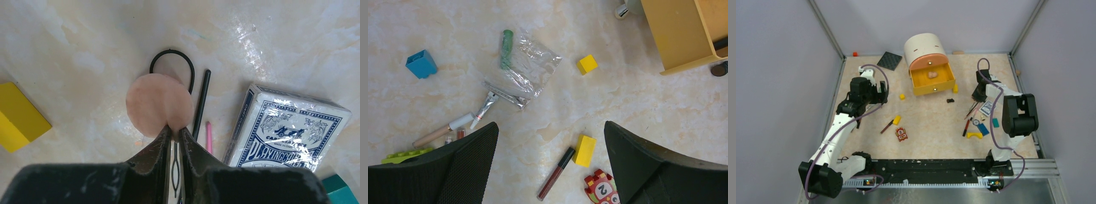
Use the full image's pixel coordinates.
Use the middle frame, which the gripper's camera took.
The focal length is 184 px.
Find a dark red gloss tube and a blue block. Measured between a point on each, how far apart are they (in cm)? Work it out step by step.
Dark red gloss tube: at (555, 175), depth ≈ 31.5 cm
Blue block: at (421, 64), depth ≈ 29.0 cm
Offset across the image ≈ 28.4 cm
Depth offset = 31.5 − 29.0 = 2.5 cm
Straight-line distance = √(offset across the image² + depth offset²) = √(28.4² + 2.5²) = 28.5 cm
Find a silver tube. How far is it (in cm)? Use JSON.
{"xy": [485, 106], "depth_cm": 31.3}
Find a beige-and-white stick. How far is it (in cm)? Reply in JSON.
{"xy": [444, 129], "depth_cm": 30.2}
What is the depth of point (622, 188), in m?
0.112
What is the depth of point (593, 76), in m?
0.346
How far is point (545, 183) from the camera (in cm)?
32.4
